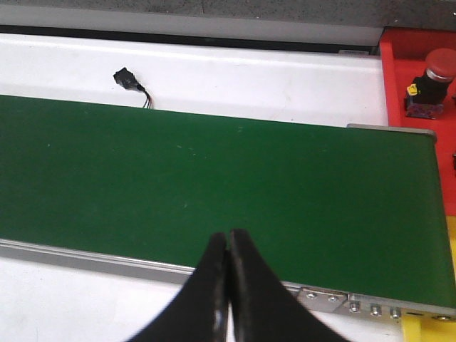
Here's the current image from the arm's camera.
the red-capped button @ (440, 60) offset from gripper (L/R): Right 21.2 centimeters
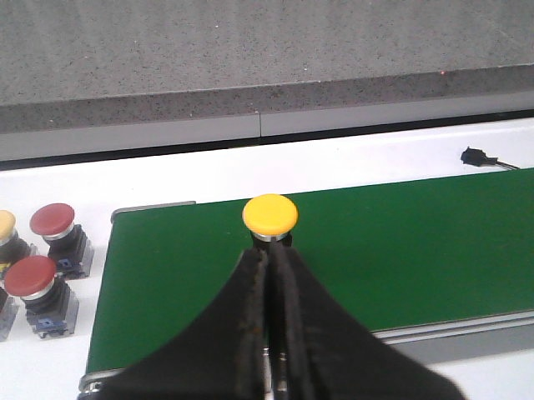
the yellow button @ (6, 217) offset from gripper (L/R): Left 23.6 centimeters
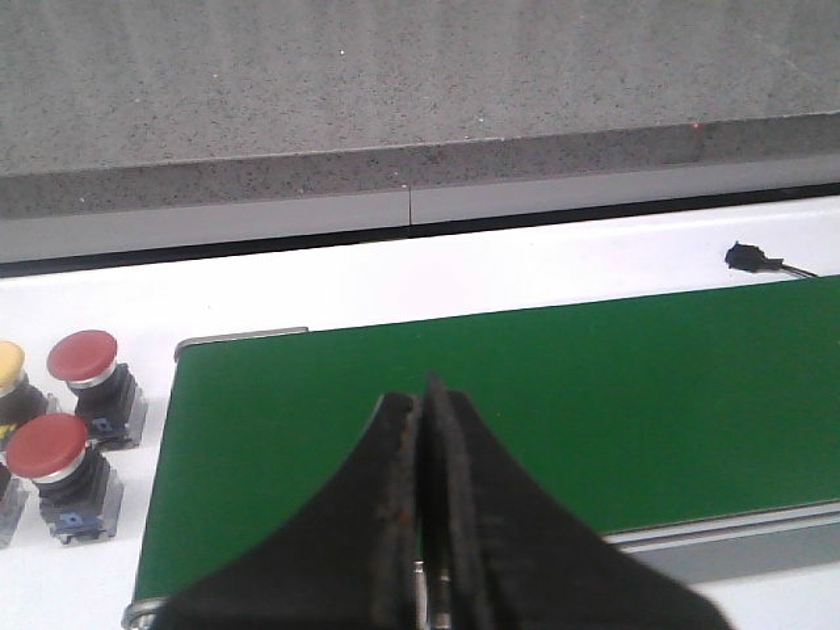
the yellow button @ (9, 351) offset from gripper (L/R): Left 23.6 centimeters
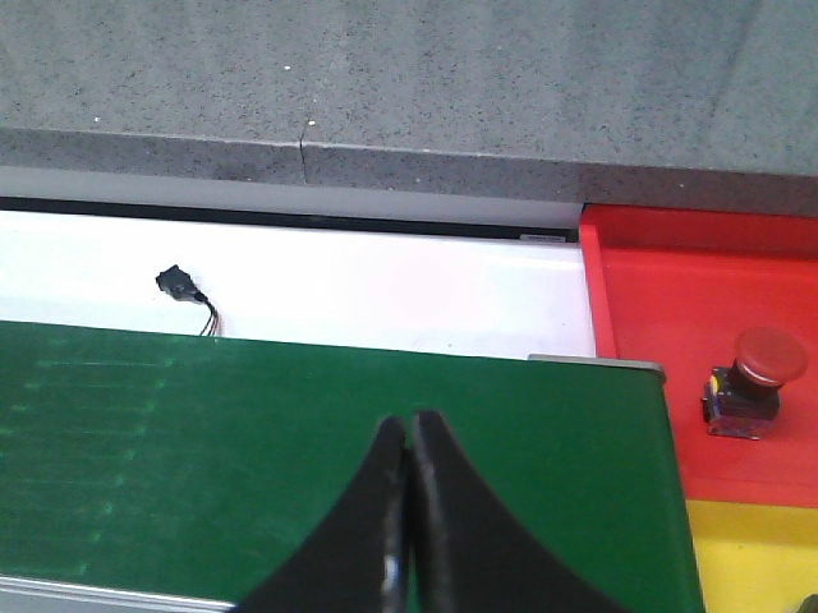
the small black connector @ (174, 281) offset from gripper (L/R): Left 18.2 centimeters
